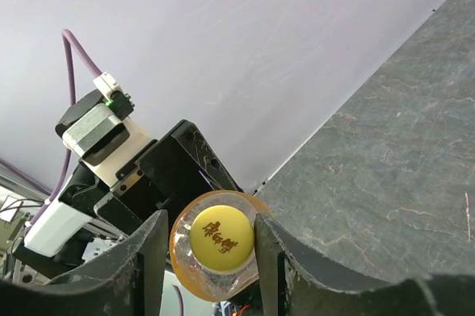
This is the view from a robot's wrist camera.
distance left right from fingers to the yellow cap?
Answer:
right by 0.5 centimeters
